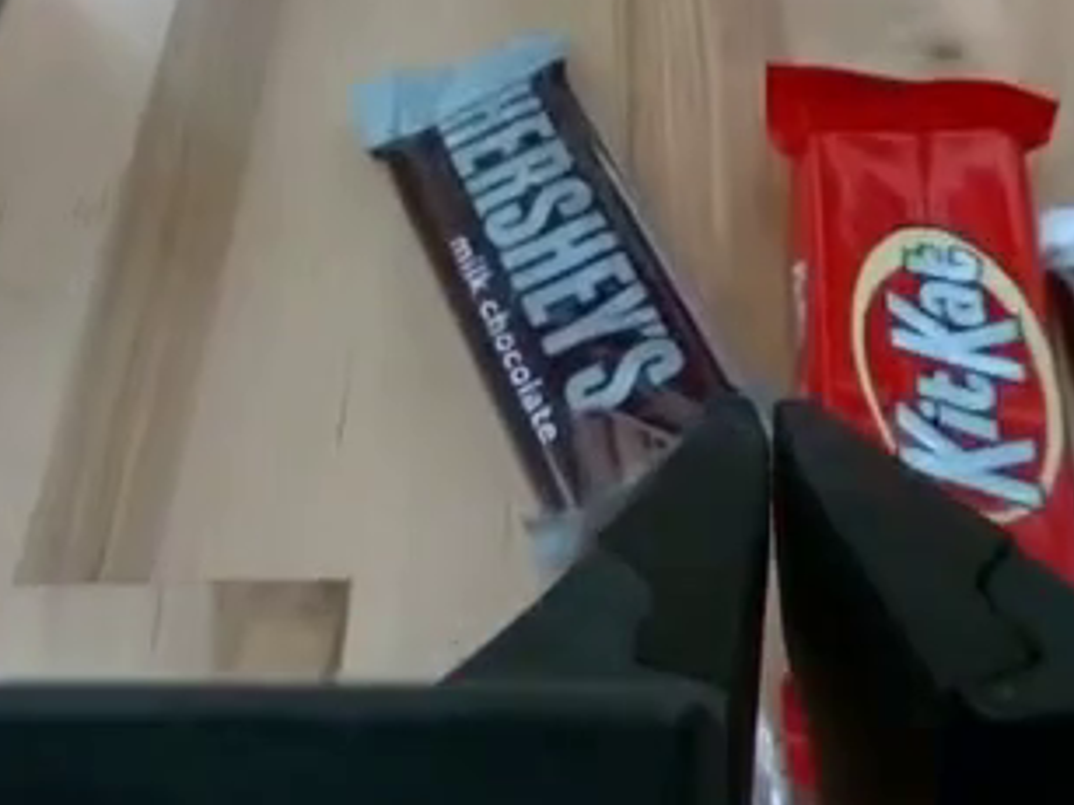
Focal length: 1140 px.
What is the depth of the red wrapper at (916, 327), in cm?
13.7
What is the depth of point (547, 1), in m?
0.178
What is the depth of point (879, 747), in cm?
7.0
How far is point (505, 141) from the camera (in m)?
0.160
